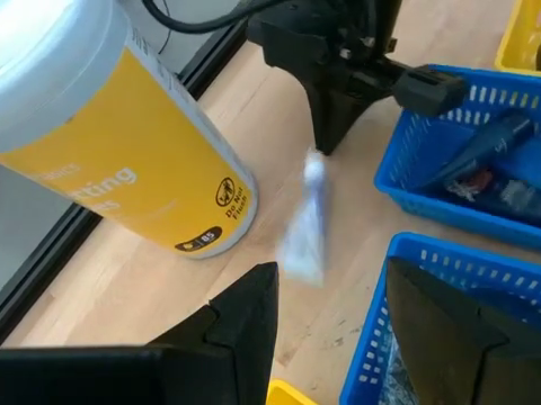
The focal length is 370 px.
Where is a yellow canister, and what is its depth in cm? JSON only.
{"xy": [59, 97], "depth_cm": 15.9}
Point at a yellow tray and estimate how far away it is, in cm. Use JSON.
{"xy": [534, 23], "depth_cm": 29.0}
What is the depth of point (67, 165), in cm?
18.6
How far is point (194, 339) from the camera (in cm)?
6.1
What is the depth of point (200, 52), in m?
0.426
